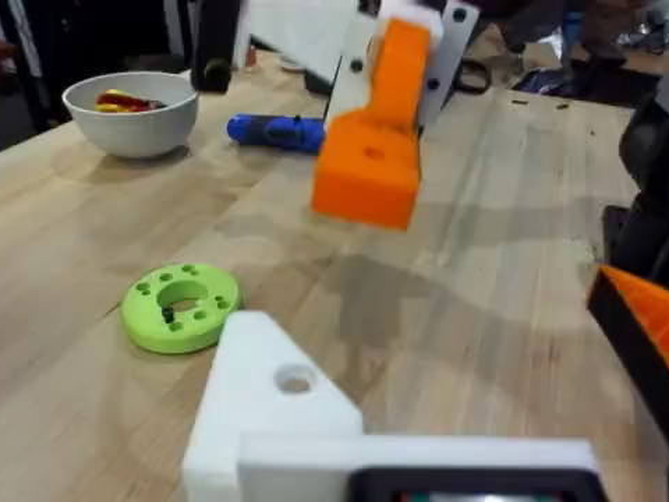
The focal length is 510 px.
Depth to the spot at (443,307), please. In inches, please. Leave out the unit.
Answer:
16.7
Pick the farther one: the blue screwdriver @ (276,133) or the holder @ (282,398).
Answer:
blue screwdriver
How far does the camera sit from the spot at (300,282)? In inches, please. Leave out the unit.
Answer:
17.6
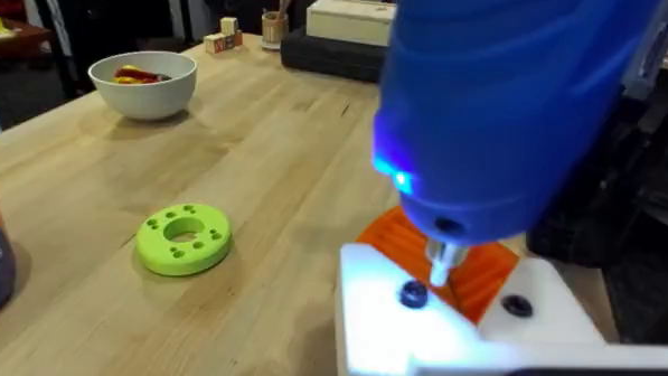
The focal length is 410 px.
Depth to the wooden table @ (291,135), please. In inches, please. Leave out the unit.
Answer:
23.9
Pick the farther one: the white bowl @ (146,94) or the spot at (194,291).
Answer:
white bowl @ (146,94)
How far does the camera sit from the yellow vegetable @ (126,80)? In inches, please. Leave out the unit.
Answer:
23.2
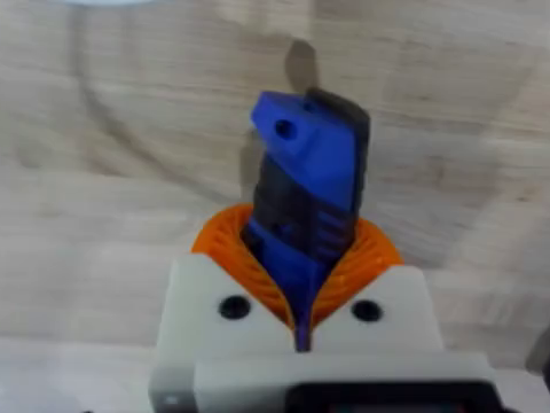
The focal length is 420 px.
Depth to the spot at (21,91), please. In inches, please. Leave out the unit.
Answer:
8.1
Pick the farther one: the spot at (169,213) or the spot at (39,379).
Answer:
spot at (39,379)
How far does the camera sit from the spot at (12,134)? In inches, please. Leave out the unit.
Answer:
8.6
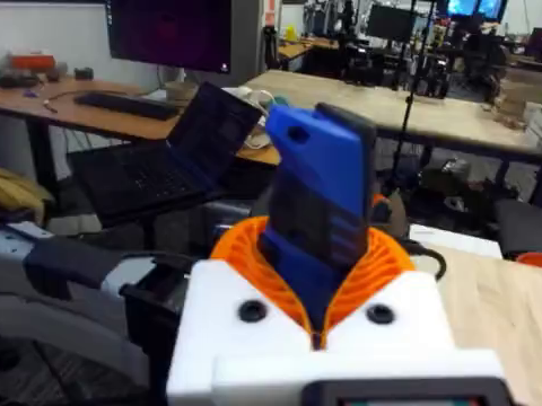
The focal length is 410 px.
Depth to the spot at (3,132), please. In inches, please. Leave out the unit.
Answer:
84.7
Pick the farther one: the spot at (182,98) or the spot at (474,289).
Answer:
spot at (182,98)
How far does the camera sit from the spot at (166,246)? In inches, please. Leave out the unit.
Answer:
83.0
